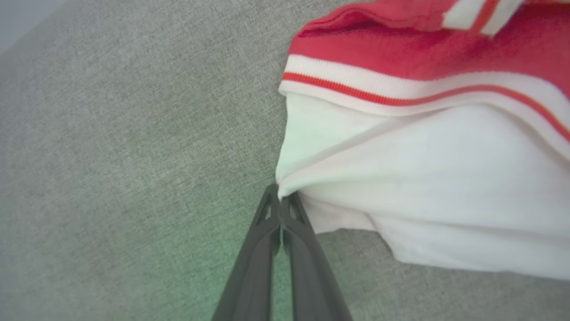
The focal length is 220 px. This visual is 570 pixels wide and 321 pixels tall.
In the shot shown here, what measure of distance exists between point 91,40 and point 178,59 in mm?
79

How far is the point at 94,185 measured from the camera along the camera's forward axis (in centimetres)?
14.1

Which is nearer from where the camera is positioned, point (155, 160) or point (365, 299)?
point (365, 299)

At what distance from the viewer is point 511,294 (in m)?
0.10

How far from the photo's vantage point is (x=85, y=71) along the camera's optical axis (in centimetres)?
15.4

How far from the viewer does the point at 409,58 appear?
0.10 m

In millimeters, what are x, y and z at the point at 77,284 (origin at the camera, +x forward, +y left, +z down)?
(139, 138, 86)

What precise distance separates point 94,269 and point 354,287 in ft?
0.53

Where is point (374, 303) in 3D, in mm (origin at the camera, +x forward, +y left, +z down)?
(108, -45, 74)

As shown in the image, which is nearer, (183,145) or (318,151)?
(318,151)

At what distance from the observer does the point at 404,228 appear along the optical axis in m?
0.10

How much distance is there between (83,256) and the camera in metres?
0.14

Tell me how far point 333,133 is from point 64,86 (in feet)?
0.65

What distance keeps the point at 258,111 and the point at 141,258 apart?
11.3 cm

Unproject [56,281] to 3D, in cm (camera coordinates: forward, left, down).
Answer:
(14.3, 15.9, 8.8)

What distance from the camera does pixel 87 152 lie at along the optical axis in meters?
0.14

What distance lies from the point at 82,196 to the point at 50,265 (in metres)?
0.06

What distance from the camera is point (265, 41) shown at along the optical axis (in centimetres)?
13.1

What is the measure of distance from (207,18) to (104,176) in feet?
0.40

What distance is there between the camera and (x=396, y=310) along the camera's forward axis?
0.11 metres

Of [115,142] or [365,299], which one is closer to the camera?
[365,299]
